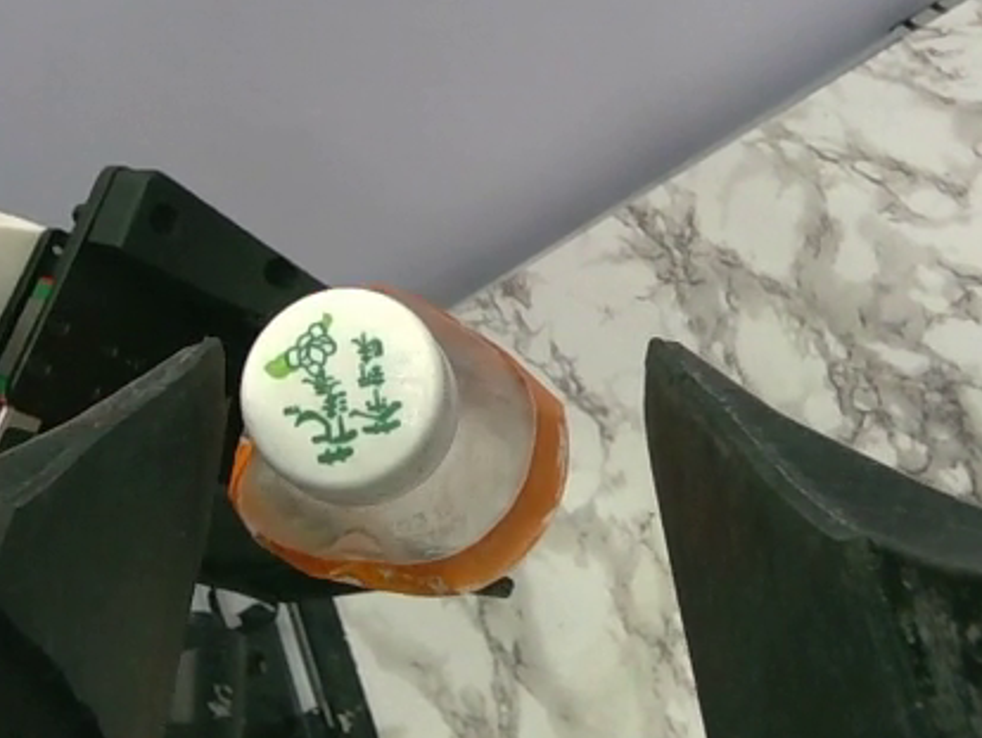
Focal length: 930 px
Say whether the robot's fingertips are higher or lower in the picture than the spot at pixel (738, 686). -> Higher.
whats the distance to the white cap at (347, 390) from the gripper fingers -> Roughly 24 millimetres.
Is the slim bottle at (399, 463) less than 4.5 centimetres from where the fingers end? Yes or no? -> Yes
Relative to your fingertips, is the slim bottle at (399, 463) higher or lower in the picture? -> Lower.
